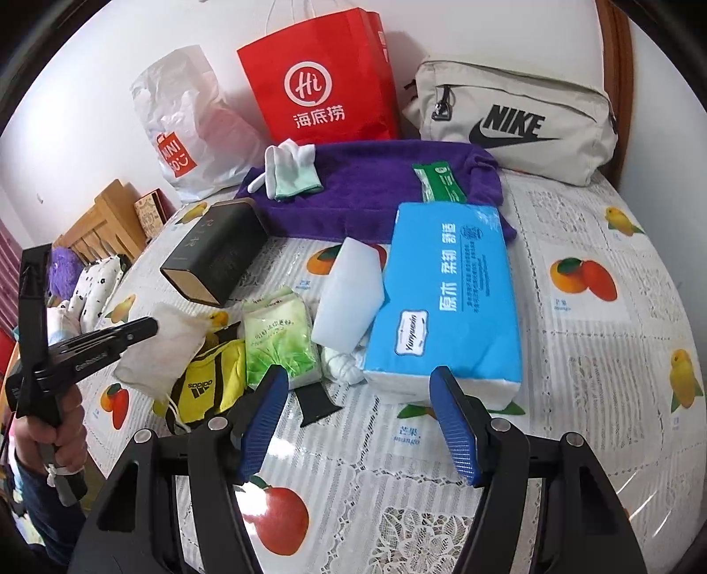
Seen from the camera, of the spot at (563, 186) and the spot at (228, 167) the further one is the spot at (228, 167).
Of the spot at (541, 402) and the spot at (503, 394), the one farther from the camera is the spot at (541, 402).
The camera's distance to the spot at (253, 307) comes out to 8.5 in.
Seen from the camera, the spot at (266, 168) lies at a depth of 13.8 in.
